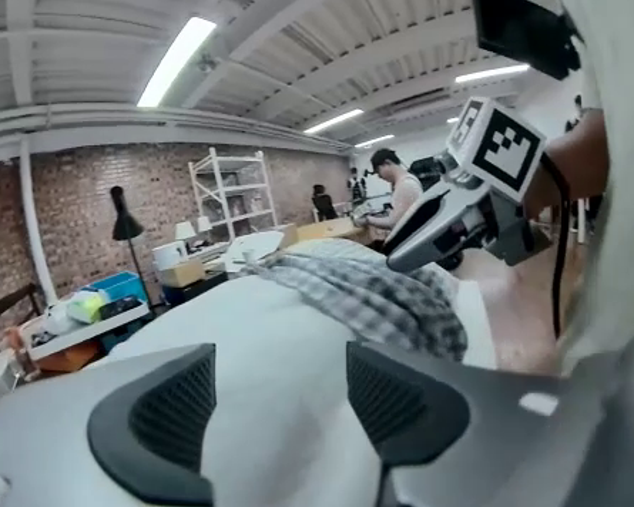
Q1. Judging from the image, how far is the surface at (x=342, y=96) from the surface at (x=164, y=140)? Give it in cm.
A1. 343.1

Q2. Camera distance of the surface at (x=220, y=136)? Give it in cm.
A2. 308.7

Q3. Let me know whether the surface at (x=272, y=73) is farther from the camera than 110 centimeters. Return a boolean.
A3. true

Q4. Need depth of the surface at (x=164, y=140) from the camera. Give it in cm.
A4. 230.6

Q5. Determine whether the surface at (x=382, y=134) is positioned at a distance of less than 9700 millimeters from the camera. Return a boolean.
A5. true

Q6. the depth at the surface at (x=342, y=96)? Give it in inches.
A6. 147.9

